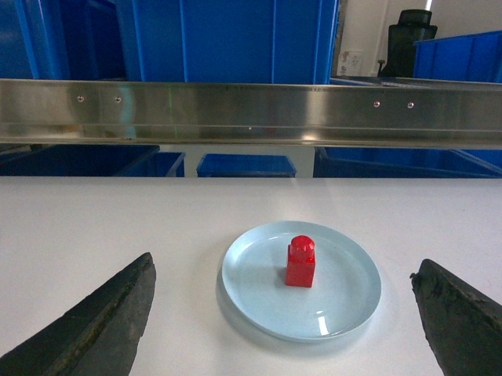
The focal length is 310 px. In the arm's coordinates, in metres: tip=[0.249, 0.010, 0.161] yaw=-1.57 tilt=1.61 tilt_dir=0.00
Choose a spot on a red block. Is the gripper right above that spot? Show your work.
Red block: at (301, 263)
Going straight down, the gripper lands: below the image
Error right in the image ≈ 0.041 m
Error up in the image ≈ 0.191 m
Image right, in the arm's axes = (cos(yaw), sin(yaw)) = (cos(-1.57), sin(-1.57)) = (0.001, -1.000)
Image up, in the arm's axes = (-sin(yaw), cos(yaw)) = (1.000, 0.001)
Move = error right × image right + error up × image up = 0.041 × (0.001, -1.000) + 0.191 × (1.000, 0.001) = (0.191, -0.041) m
Target = tip + move = (0.249, 0.010) + (0.191, -0.041) = (0.440, -0.031) m
Length of the move = √(0.191² + (-0.041)²) = 0.195 m
Lined up (within 0.02 m)? 0.195 ≥ 0.02, so no
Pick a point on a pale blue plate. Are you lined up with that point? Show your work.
Pale blue plate: at (345, 310)
Going straight down, the gripper lands: below the image
Error right in the image ≈ 0.088 m
Error up in the image ≈ 0.159 m
Image right, in the arm's axes = (cos(yaw), sin(yaw)) = (cos(-1.57), sin(-1.57)) = (0.001, -1.000)
Image up, in the arm's axes = (-sin(yaw), cos(yaw)) = (1.000, 0.001)
Move = error right × image right + error up × image up = 0.088 × (0.001, -1.000) + 0.159 × (1.000, 0.001) = (0.159, -0.088) m
Target = tip + move = (0.249, 0.010) + (0.159, -0.088) = (0.408, -0.078) m
Length of the move = √(0.159² + (-0.088)²) = 0.182 m
Lined up (within 0.02 m)? 0.182 ≥ 0.02, so no
